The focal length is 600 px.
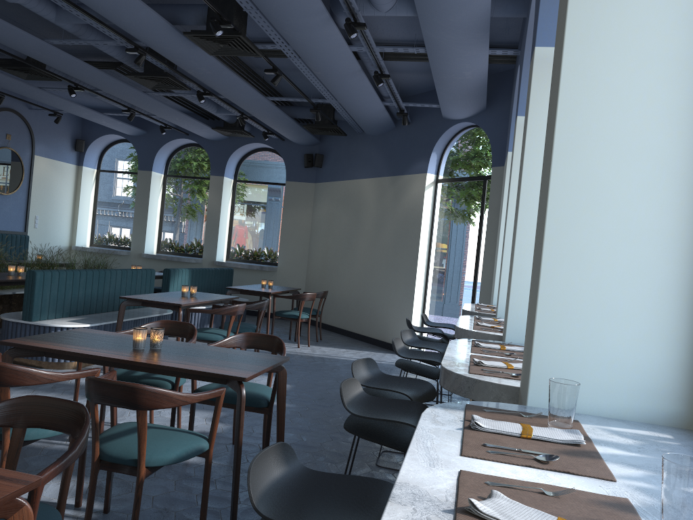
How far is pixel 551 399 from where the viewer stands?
5.25ft

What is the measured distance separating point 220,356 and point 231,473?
2.61 feet

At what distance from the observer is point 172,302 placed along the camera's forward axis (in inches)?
235

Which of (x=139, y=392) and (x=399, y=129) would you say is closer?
(x=139, y=392)

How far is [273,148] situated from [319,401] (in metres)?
7.53

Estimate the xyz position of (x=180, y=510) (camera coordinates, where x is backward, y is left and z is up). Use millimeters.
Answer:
(-3116, 863, -1302)

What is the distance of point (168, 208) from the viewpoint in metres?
12.7

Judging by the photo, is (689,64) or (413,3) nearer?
(689,64)

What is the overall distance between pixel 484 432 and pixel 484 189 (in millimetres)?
6818

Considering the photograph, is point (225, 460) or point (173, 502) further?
point (225, 460)

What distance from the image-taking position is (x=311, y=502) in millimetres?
1628

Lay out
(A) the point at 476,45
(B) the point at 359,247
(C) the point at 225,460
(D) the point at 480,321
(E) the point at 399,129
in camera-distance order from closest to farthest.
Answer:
1. (C) the point at 225,460
2. (D) the point at 480,321
3. (A) the point at 476,45
4. (E) the point at 399,129
5. (B) the point at 359,247

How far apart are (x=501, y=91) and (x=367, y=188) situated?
3051 mm

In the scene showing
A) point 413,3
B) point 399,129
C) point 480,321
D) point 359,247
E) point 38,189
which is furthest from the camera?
point 38,189

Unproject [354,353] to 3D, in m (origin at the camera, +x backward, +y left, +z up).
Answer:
(-8.55, -0.11, -1.33)

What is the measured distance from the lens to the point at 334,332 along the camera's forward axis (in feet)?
34.4

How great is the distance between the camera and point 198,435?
9.52ft

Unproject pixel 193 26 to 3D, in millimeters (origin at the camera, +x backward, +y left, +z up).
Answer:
(-7107, 1807, 2761)

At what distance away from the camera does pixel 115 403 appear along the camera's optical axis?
2521 millimetres

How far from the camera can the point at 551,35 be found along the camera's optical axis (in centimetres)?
337

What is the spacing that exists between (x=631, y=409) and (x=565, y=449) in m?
0.50

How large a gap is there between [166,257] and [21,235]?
2.61 m

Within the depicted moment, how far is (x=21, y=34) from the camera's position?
6557mm
